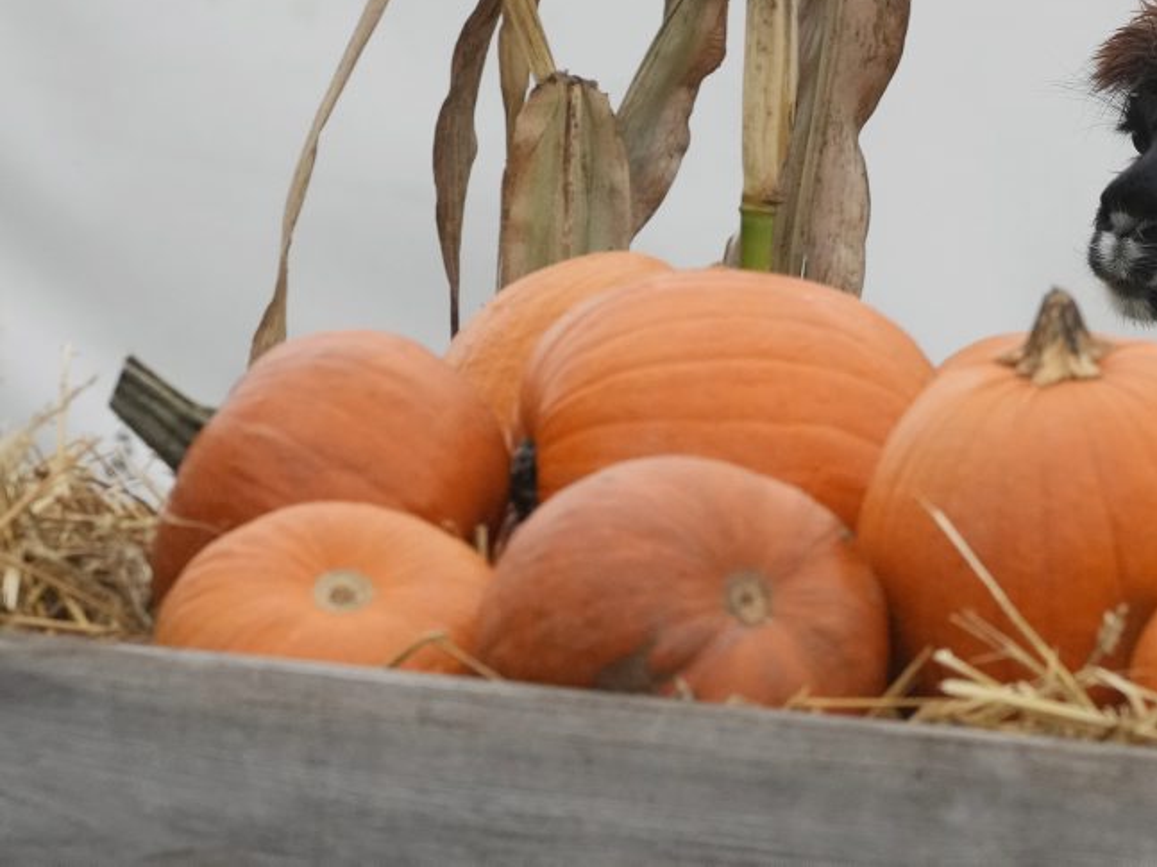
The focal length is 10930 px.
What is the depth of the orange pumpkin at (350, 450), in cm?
610.7
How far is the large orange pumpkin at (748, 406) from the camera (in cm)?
610.3
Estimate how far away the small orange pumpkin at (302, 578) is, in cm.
598.1
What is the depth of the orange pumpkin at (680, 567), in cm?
590.0
